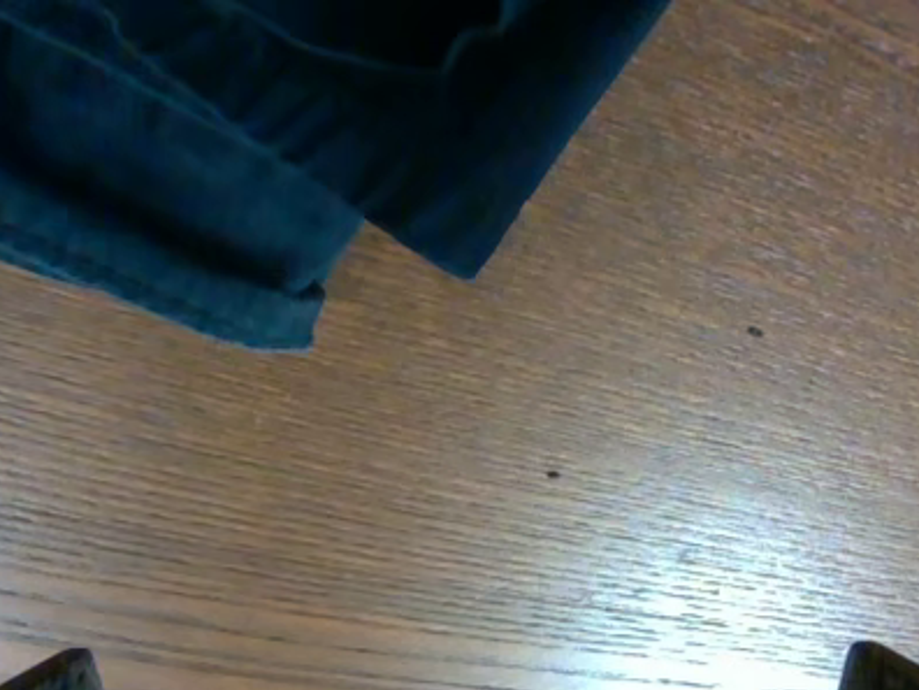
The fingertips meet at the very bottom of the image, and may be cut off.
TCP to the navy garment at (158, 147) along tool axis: 3.5 cm
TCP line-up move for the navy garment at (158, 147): left by 4.2 cm, then up by 6.1 cm
